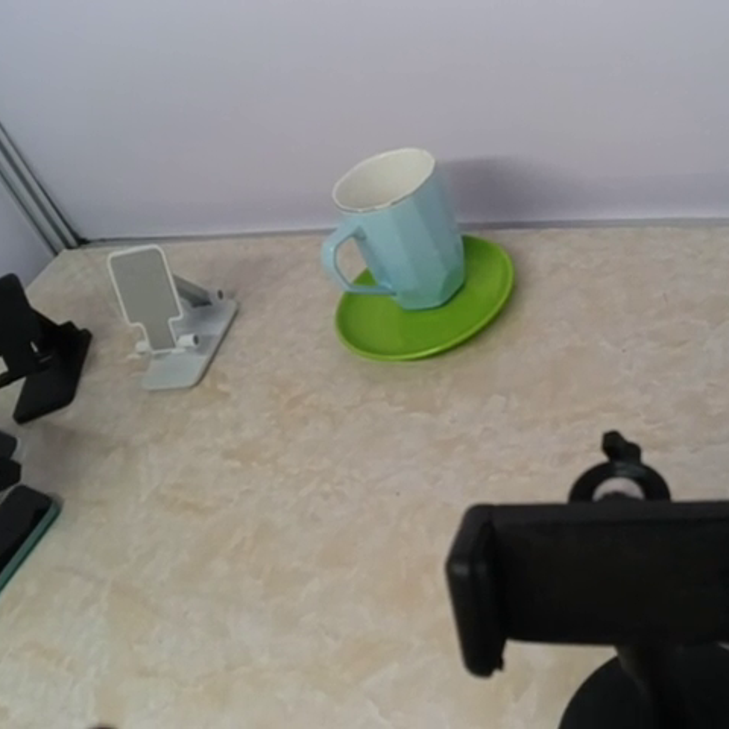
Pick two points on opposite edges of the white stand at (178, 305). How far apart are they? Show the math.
True size ≈ 11.7 cm
Endpoints: (162, 249), (200, 380)
Size in the image = √((200 - 162)² + (380 - 249)²) = 136 px
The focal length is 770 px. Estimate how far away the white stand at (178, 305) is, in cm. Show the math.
Distance = focal length × true size / size in the image = 770 × 11.7 / 136 = 66.2 cm
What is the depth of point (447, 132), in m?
0.670
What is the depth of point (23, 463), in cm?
64.8
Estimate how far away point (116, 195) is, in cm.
90.7
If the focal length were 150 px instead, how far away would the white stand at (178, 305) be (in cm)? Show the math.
Distance = focal length × true size / size in the image = 150 × 11.7 / 136 = 12.9 cm
